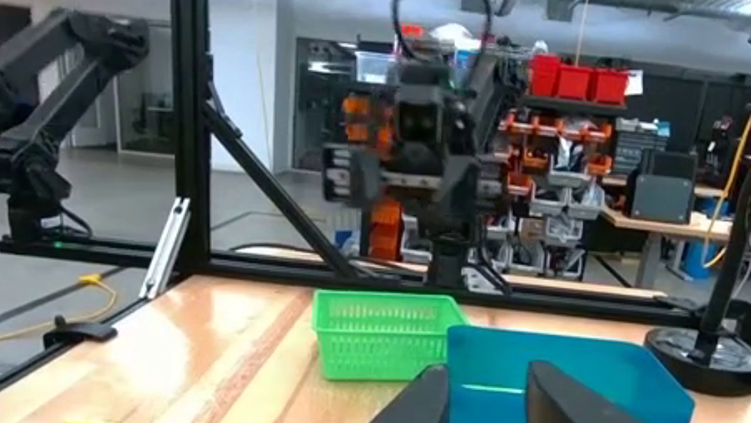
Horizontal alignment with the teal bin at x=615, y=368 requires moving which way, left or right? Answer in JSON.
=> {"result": "right"}
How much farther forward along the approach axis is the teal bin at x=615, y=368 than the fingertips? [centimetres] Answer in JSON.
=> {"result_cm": 33.9}
